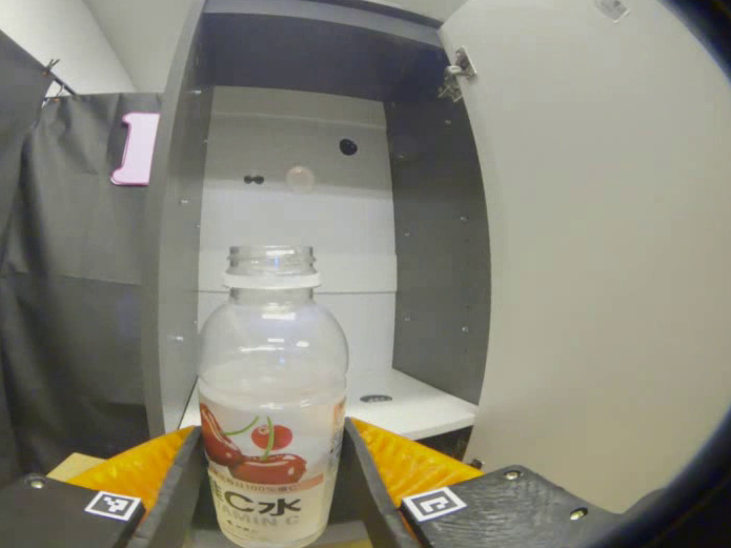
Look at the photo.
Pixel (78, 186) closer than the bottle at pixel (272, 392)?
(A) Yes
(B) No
B

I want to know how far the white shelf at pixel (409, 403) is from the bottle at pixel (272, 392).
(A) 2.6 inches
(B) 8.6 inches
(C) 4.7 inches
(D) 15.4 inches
D

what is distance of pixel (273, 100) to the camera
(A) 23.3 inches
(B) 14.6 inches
A

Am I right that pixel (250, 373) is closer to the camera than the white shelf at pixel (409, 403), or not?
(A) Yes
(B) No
A

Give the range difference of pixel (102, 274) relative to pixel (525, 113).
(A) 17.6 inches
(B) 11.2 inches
A

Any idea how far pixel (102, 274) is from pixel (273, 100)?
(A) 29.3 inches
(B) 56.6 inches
A

